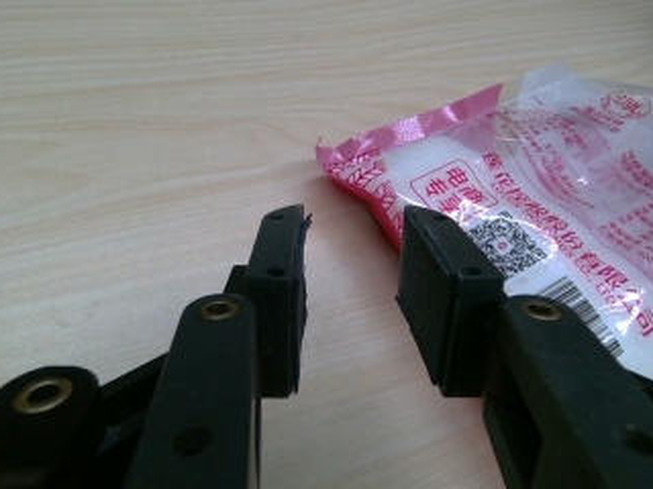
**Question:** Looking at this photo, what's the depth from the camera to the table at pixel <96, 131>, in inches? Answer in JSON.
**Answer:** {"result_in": 7.5}

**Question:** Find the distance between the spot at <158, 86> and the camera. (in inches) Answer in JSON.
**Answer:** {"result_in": 8.3}

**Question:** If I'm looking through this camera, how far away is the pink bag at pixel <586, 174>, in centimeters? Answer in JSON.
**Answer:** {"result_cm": 18.4}

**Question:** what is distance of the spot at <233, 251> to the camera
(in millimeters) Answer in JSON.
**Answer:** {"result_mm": 170}

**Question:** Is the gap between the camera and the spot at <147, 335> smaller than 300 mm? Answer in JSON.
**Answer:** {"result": true}

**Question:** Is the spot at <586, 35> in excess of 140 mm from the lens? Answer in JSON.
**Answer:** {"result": true}

